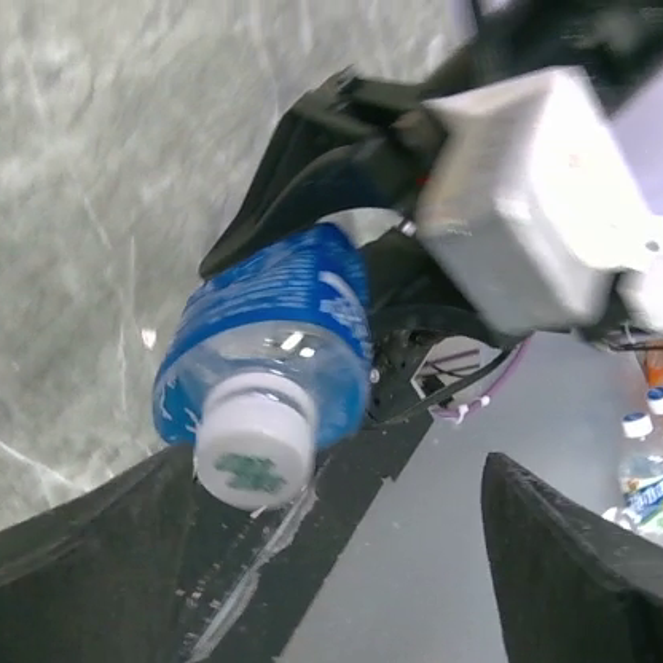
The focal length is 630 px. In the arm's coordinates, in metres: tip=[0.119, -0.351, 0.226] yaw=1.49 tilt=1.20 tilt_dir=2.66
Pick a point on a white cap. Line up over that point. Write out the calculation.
White cap: pixel (260, 418)
Going straight down, the gripper lands at: (301, 461)
Gap right in the image ≈ -0.011 m
Gap up in the image ≈ 0.011 m
Image right, in the arm's axes = (cos(yaw), sin(yaw)) = (cos(1.49), sin(1.49)) = (0.081, 0.997)
Image up, in the arm's axes = (-sin(yaw), cos(yaw)) = (-0.997, 0.081)
Move = gap right · image right + gap up · image up = -0.011 · (0.081, 0.997) + 0.011 · (-0.997, 0.081) = (-0.012, -0.010) m
Target = tip + move = (0.119, -0.351) + (-0.012, -0.010) = (0.107, -0.361) m
Distance to move = √((-0.012)² + (-0.010)²) = 0.016 m
Lined up before the move (within 0.02 m)? 0.016 < 0.02, so yes
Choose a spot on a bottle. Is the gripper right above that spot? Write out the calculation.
Bottle: pixel (260, 383)
Going straight down, the gripper lands at: (301, 461)
Gap right in the image ≈ -0.007 m
Gap up in the image ≈ 0.021 m
Image right, in the arm's axes = (cos(yaw), sin(yaw)) = (cos(1.49), sin(1.49)) = (0.081, 0.997)
Image up, in the arm's axes = (-sin(yaw), cos(yaw)) = (-0.997, 0.081)
Move = gap right · image right + gap up · image up = -0.007 · (0.081, 0.997) + 0.021 · (-0.997, 0.081) = (-0.022, -0.005) m
Target = tip + move = (0.119, -0.351) + (-0.022, -0.005) = (0.097, -0.356) m
Distance to move = √((-0.022)² + (-0.005)²) = 0.023 m
Lined up (within 0.02 m)? 0.023 ≥ 0.02, so no
